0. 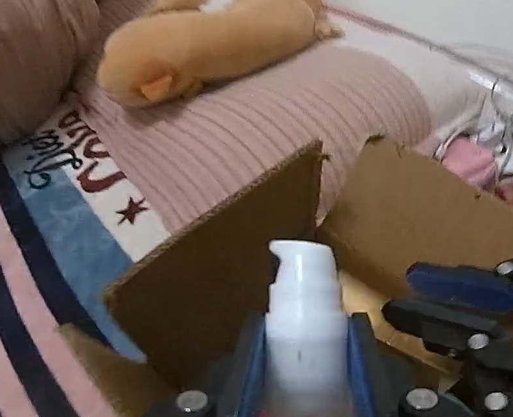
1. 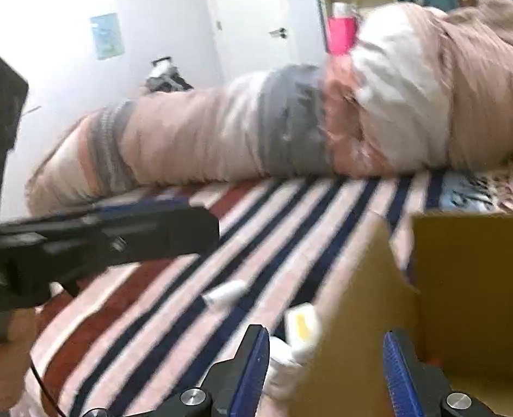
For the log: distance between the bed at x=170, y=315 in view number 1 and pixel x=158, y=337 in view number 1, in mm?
approx. 40 millimetres
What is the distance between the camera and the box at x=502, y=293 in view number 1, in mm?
approx. 181 millimetres
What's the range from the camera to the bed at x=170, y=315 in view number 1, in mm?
approx. 440 millimetres
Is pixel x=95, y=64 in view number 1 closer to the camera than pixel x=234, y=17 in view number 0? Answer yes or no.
no
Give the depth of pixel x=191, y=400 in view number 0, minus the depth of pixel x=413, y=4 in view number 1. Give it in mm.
-463 millimetres
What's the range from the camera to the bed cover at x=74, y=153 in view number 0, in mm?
approx. 502 millimetres
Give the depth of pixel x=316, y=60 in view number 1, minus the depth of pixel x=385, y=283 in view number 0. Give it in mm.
2724 millimetres
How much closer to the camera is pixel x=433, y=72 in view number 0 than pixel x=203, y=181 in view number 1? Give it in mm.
426 millimetres
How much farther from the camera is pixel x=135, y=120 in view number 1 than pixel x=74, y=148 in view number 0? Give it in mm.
333 millimetres
